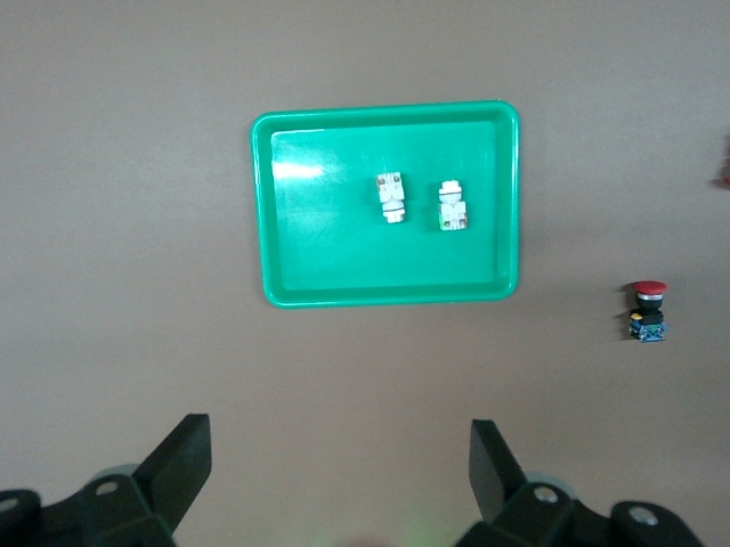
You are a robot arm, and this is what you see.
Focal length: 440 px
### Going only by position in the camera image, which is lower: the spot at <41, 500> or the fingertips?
the spot at <41, 500>

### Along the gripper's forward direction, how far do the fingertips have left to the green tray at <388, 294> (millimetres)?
439

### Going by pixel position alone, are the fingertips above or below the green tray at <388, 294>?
below

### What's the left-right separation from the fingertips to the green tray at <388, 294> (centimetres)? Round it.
right by 4

